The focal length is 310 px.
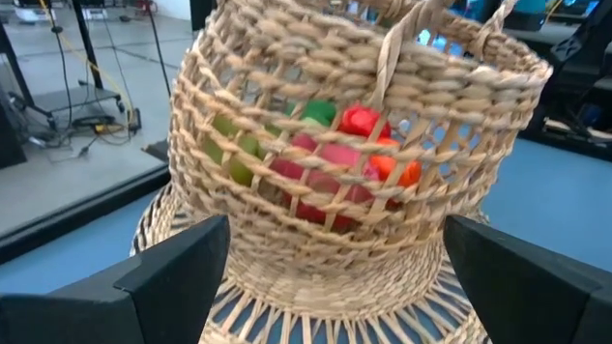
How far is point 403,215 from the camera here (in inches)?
7.54

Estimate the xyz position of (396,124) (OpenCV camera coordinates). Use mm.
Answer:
(51, -27, 177)

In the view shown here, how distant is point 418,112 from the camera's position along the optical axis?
16.2 cm

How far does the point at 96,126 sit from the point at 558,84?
9.466 ft

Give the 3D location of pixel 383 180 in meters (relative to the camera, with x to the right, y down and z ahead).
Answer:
(0.046, 0.005, 0.185)

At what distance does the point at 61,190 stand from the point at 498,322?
225.8cm

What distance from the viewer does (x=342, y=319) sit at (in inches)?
9.65

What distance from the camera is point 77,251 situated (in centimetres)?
29.3

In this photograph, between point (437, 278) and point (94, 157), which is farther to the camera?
point (94, 157)

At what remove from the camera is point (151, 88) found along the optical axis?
339.4 centimetres

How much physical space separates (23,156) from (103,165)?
1.676 ft

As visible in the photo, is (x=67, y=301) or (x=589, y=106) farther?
(x=589, y=106)

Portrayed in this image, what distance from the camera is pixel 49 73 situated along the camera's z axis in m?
3.167

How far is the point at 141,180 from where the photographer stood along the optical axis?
371mm

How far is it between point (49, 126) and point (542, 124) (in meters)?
3.027

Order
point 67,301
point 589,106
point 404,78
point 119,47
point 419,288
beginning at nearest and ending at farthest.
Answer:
1. point 67,301
2. point 404,78
3. point 419,288
4. point 589,106
5. point 119,47

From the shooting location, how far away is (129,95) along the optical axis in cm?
316.3

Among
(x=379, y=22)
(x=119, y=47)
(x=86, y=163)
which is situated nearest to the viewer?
(x=379, y=22)

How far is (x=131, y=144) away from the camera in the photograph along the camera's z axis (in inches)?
91.40

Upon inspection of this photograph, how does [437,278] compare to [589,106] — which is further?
[589,106]

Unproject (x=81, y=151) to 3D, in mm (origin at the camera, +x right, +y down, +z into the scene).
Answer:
(-1575, -146, 2188)

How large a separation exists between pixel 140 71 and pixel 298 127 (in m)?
4.231

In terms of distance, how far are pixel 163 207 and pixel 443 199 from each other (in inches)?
11.25
